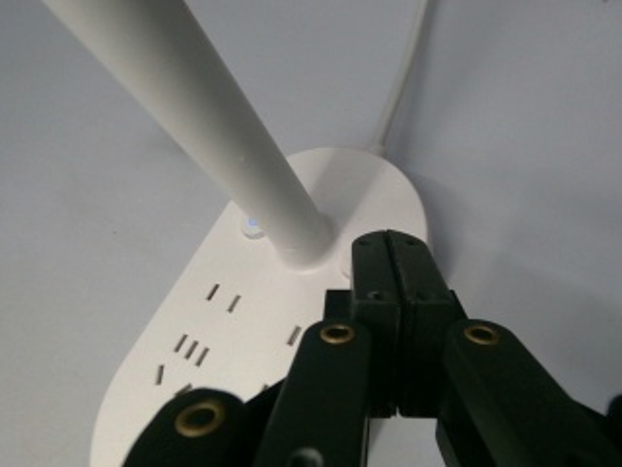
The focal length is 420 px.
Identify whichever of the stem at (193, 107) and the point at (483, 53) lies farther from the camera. the point at (483, 53)
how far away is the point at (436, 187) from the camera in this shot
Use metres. 0.202 m
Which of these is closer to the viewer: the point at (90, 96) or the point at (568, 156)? the point at (568, 156)
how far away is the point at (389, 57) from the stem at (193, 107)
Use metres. 0.185 m
